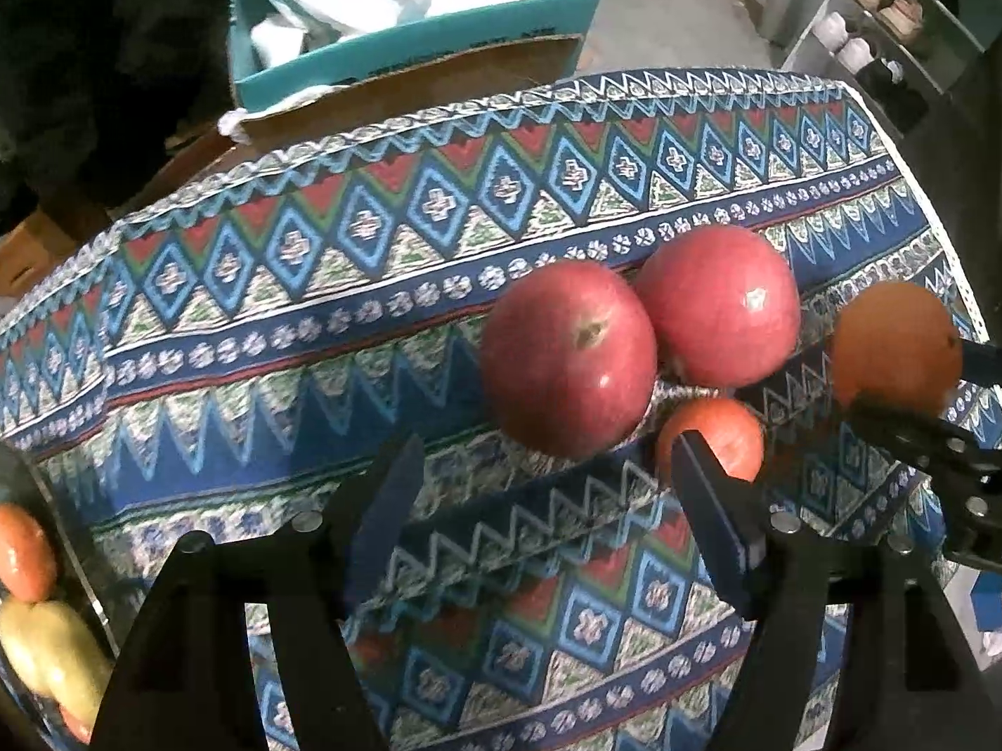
- Which way would a fan aimed from the orange-red fruit seen at <896, 341> at the red apple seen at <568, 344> push the air, right or left as seen by the camera?
- left
- If the red apple tows the orange-red fruit seen at <896, 341> behind it, which way is the pair heading in the image, left or right?
- left
